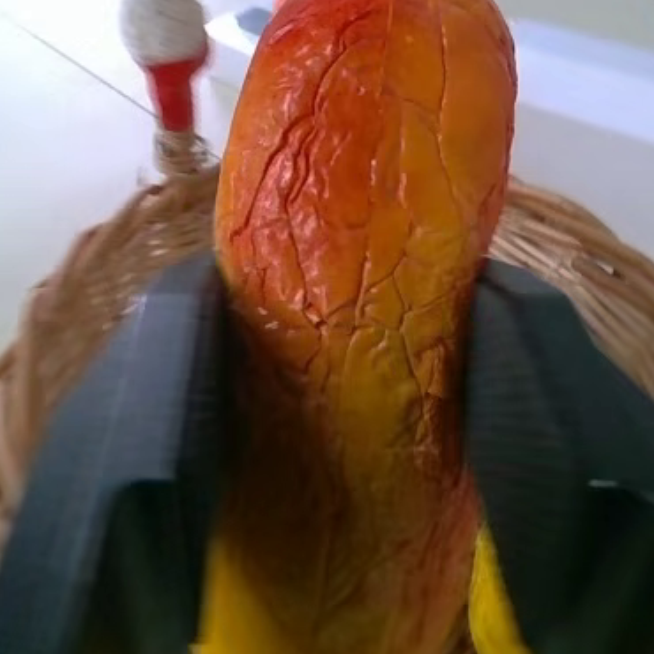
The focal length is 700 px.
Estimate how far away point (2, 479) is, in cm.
15.7
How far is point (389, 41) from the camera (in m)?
0.08
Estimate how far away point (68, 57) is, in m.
0.53
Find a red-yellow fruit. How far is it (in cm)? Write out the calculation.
Location: (365, 167)
Opposite edges: (231, 297), (466, 317)
Apparent span = sqrt((466 - 231)**2 + (317 - 297)**2) = 236 px
Real span ~ 2.7 cm
Distance = focal length * real span / apparent span = 700 * 2.7 / 236 = 8.0 cm
